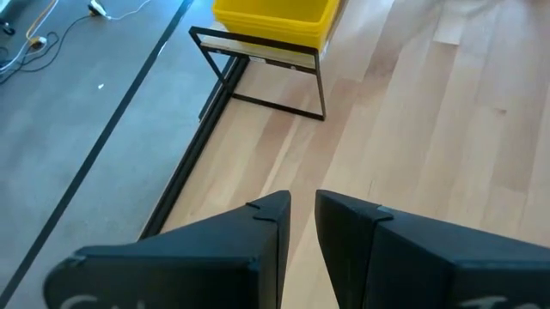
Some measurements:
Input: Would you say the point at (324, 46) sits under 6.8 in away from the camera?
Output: No
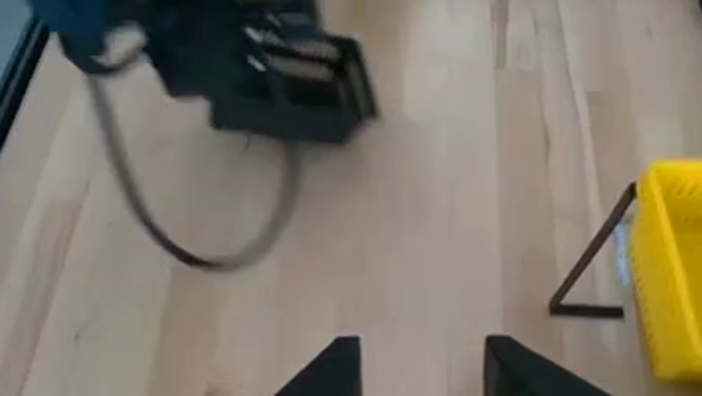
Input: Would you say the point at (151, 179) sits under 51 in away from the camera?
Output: Yes
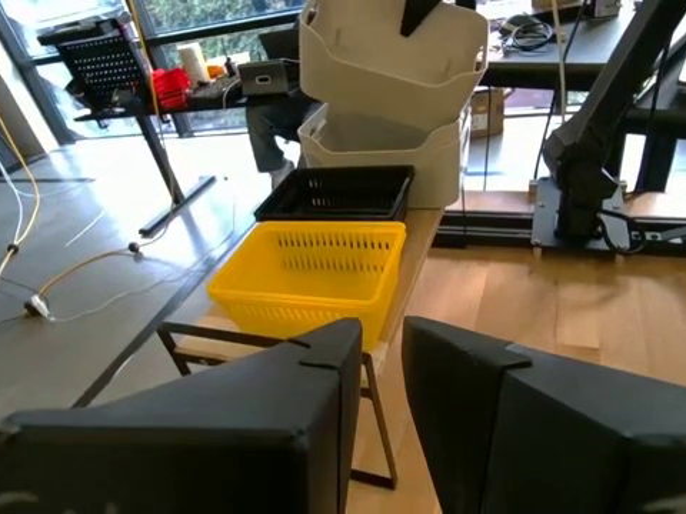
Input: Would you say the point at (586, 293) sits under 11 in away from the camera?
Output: No
